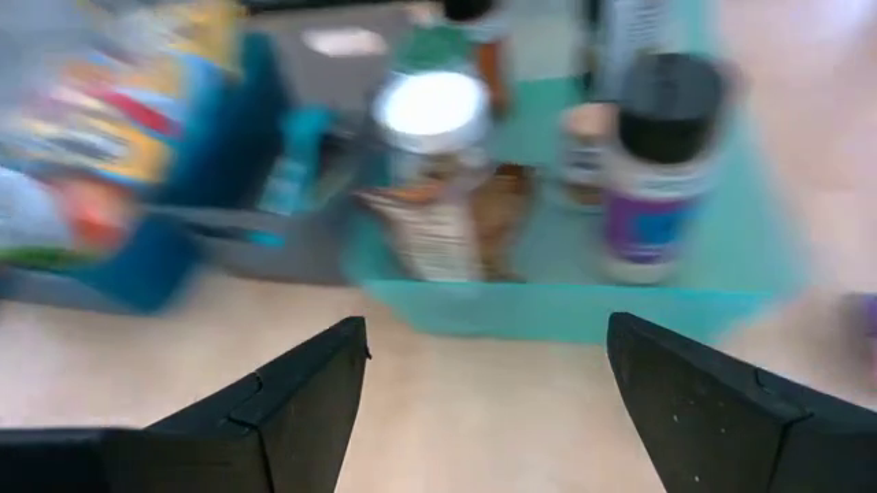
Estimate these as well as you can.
Suppose a check flags an error unless the black cap seen at 669,112 sits right of the gripper from the camera's view. Would the check pass?
yes
If columns are counted from the image's right edge, is the white lid seen at 432,104's column number minus the black cap seen at 669,112's negative or positive?
positive
